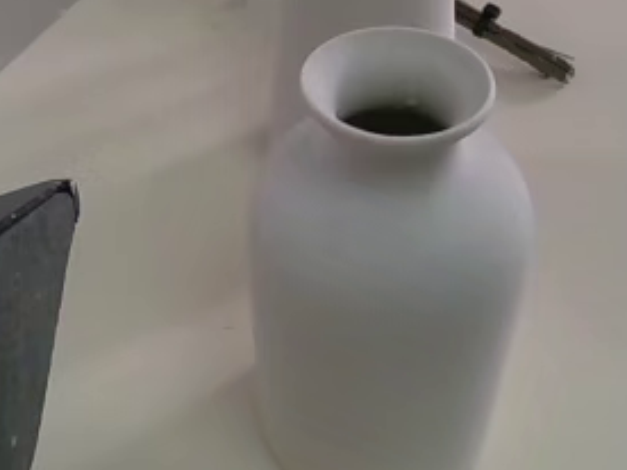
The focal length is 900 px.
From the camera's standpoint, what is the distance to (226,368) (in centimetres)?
32.5

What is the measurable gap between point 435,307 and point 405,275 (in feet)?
0.043

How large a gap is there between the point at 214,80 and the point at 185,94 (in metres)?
0.017

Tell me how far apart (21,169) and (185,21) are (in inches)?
5.28

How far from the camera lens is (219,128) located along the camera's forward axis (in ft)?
1.381

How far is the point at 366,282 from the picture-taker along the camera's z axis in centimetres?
22.1

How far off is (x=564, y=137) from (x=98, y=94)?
0.226 meters

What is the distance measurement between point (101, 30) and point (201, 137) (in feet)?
0.370

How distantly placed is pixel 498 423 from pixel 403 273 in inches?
4.40

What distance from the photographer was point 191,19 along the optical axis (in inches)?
19.14

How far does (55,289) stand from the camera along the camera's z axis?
0.314 ft

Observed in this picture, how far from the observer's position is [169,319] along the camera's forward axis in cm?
34.2

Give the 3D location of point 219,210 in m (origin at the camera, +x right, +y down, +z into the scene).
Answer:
(-0.040, -0.011, 0.383)

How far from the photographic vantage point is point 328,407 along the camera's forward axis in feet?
0.830

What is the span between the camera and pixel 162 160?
407 mm

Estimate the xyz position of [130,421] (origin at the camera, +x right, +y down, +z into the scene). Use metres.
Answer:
(-0.063, 0.063, 0.312)

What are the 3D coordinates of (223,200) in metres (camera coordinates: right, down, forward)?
(-0.039, -0.015, 0.388)

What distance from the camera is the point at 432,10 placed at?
329mm
